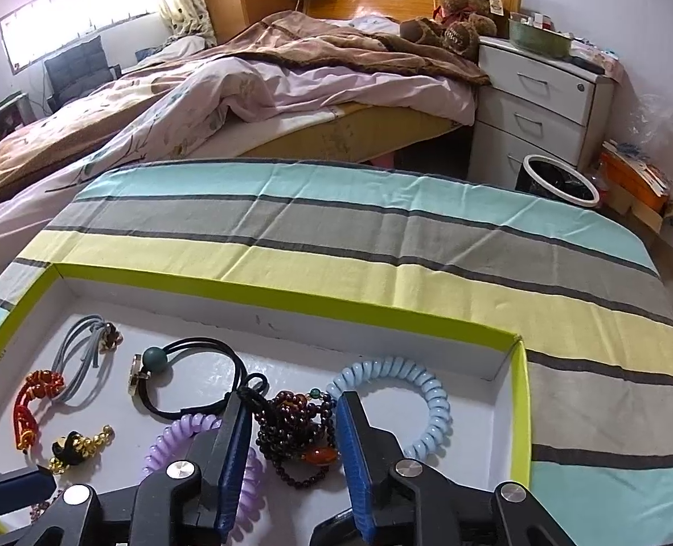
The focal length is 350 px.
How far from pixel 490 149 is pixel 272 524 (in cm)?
125.5

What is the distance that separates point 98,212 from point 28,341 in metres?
0.17

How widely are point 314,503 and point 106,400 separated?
117 millimetres

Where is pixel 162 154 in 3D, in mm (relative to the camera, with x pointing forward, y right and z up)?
(578, -318, 235)

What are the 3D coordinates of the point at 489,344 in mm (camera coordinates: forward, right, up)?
(136, 66, -28)

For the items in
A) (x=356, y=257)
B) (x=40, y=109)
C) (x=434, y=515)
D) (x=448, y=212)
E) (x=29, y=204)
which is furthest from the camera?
(x=40, y=109)

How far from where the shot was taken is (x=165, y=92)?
79.1 centimetres

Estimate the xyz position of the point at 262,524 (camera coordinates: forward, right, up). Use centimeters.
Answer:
(10.6, -2.6, -9.5)

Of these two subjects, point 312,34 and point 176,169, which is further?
point 312,34

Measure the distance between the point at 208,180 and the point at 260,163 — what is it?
49 mm

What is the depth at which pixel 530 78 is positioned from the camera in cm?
81.4

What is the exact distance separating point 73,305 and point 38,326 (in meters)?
0.03

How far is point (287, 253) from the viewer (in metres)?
0.22

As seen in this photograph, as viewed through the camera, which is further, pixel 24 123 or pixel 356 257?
pixel 24 123

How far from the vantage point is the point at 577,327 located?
16.9cm

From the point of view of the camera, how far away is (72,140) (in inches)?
23.74

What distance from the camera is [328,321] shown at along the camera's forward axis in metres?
0.15

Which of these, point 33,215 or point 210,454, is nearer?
point 210,454

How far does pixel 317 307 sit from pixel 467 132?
125.4 centimetres

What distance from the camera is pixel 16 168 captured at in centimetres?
59.9

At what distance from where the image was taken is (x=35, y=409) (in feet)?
0.44

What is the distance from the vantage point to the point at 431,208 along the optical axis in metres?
0.25

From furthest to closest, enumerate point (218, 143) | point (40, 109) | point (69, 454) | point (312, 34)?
point (40, 109) → point (312, 34) → point (218, 143) → point (69, 454)
